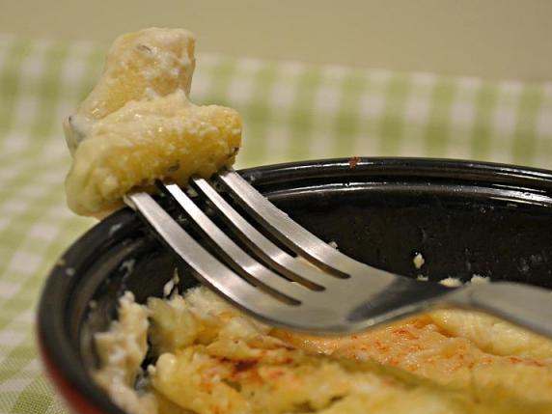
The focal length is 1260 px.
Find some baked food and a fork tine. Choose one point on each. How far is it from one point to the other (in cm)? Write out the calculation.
Baked food: at (145, 124), depth: about 26.7 cm
Fork tine: at (208, 262), depth: about 25.8 cm
Offset across the image: about 3.2 cm
Depth offset = 26.7 - 25.8 = 0.9 cm
Total distance = sqrt(offset across the image^2 + depth offset^2) = sqrt(3.2^2 + 0.9^2) = 3.3 cm
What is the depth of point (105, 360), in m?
0.240
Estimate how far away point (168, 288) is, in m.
0.272
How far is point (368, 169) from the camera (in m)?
0.299
